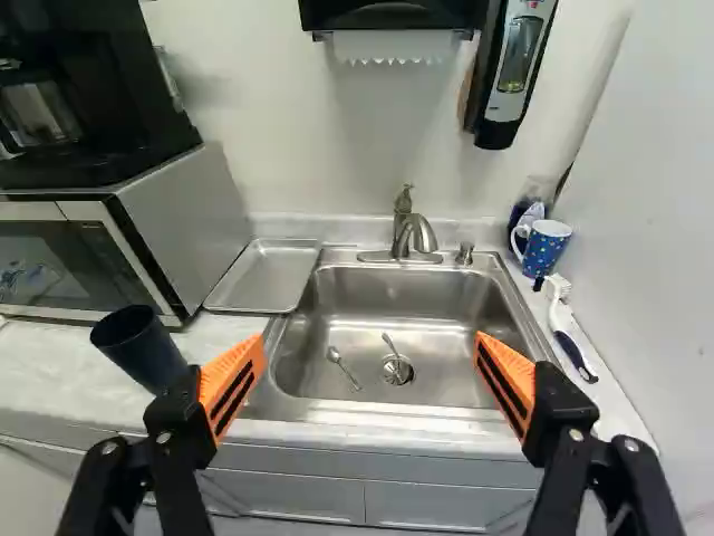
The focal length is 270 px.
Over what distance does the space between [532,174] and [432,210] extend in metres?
0.285

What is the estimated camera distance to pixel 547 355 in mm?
548

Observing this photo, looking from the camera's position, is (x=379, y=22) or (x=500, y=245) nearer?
(x=379, y=22)

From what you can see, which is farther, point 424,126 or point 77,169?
point 424,126

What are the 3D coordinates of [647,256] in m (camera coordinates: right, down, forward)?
(0.494, -0.041, 0.457)

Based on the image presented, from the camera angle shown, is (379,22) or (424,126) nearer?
(379,22)

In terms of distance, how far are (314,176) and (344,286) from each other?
34.0cm

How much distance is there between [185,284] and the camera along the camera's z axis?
586 millimetres

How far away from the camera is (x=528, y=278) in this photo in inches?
28.99

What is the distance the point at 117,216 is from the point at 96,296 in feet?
0.797

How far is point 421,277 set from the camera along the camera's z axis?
797 millimetres

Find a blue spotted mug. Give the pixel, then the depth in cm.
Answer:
[543,249], 67.5 cm

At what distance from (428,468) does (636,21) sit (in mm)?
916

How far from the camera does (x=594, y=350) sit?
0.557 meters

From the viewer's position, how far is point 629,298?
49.0 cm

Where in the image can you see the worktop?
(39,352)

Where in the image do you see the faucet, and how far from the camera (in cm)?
[418,235], 56.4 cm

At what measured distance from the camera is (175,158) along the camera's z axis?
558 mm

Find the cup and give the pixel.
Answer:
(140,347)

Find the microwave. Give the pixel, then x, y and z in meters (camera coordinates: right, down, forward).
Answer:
(202, 229), at (-0.390, -0.119, 0.628)

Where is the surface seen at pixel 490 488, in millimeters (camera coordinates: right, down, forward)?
(255, 433, 546)

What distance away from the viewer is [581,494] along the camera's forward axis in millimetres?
84

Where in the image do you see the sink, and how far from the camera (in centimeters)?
[402, 293], 83.0 centimeters
